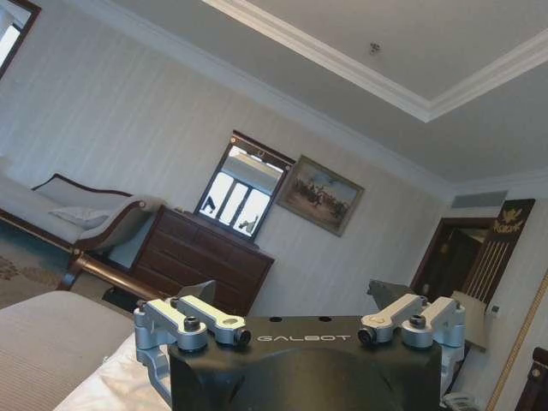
Which is closer to the camera if you compare the spot at [60, 251] and the spot at [300, 115]?
The spot at [60, 251].
Which is closer to the camera if you compare the spot at [535, 40] and the spot at [319, 245]?
The spot at [535, 40].
Estimate the distance between the camera and the spot at [104, 39]. In metres, please. Roughly is fine.
Approximately 3.6 metres.
How much distance lies between the spot at [300, 115] and the spot at [535, 40], point to point (metres)? Roughly is fine.
Approximately 2.3 metres.
Checking: how far is the spot at [122, 68] from my camera right now (metres)? Roughly is fine.
Approximately 3.6 metres.
I need to know: is the spot at [312, 226] over 3 metres from the camera? True or false?
True.
Give an estimate of the distance between the spot at [312, 226] and the spot at [319, 245]. In metres, please. Roughly is fine.
Approximately 0.2 metres.
